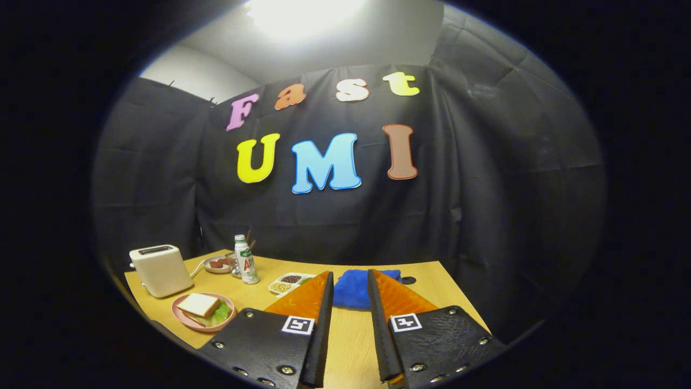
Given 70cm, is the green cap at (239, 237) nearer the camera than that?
yep
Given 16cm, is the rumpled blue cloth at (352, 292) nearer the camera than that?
nope
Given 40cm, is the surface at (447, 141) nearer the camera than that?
nope
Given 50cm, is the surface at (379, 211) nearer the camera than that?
nope
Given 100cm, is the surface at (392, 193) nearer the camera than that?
yep
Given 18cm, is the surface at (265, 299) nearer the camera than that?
nope
